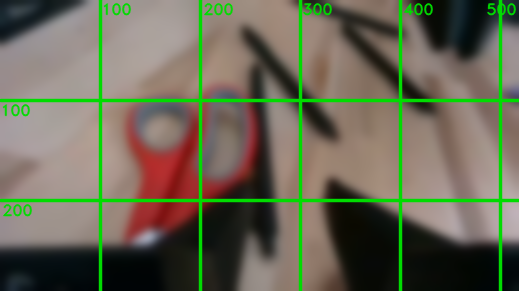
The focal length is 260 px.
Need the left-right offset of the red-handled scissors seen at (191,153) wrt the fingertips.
left by 4.9 centimeters
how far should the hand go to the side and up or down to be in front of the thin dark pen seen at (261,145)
left by 1.2 centimeters, then up by 0.2 centimeters
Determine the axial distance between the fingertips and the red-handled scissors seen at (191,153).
3.0 centimeters
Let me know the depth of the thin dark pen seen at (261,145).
15.3 centimeters
